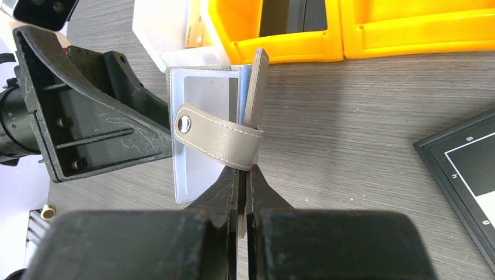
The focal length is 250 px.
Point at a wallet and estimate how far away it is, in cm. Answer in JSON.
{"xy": [217, 99], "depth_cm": 14.8}
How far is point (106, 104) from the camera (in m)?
0.163
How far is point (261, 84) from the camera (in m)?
0.128
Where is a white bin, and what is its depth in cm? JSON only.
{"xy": [160, 14], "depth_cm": 32.6}
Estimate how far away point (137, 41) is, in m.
0.425
